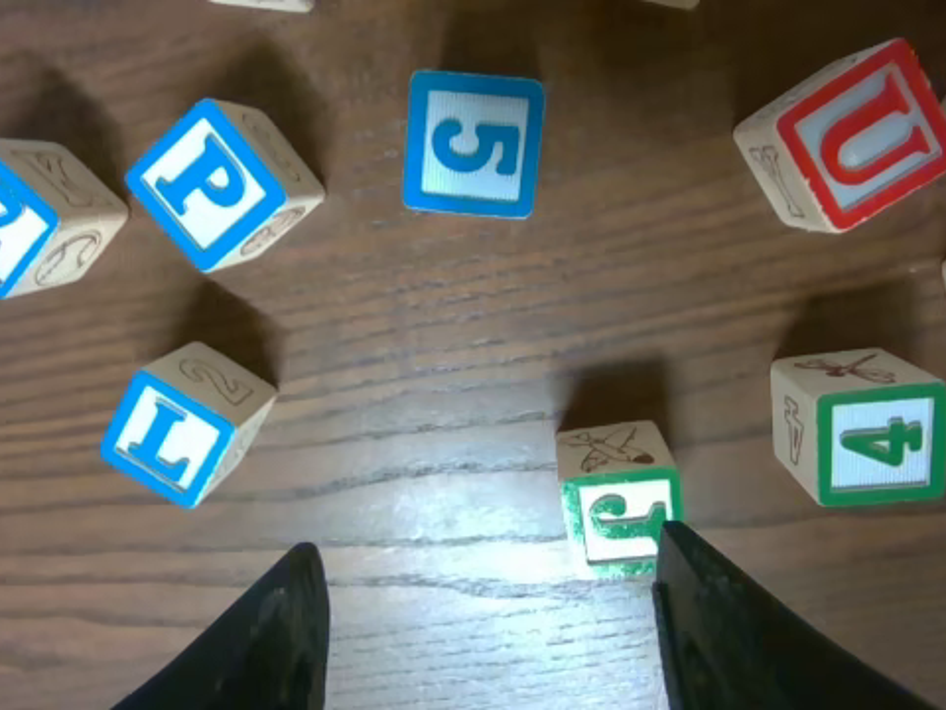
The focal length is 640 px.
Prompt: Which way, right or left in the image, would the block near x=848, y=141 be shoved if the blue-framed cube near x=475, y=115 were pushed straight into it?
Response: right

Prompt: Would a hand coming straight in from the right edge of the frame pass the blue-framed cube near x=475, y=115's horizontal position before reaching the block near x=848, y=141's?
Response: no

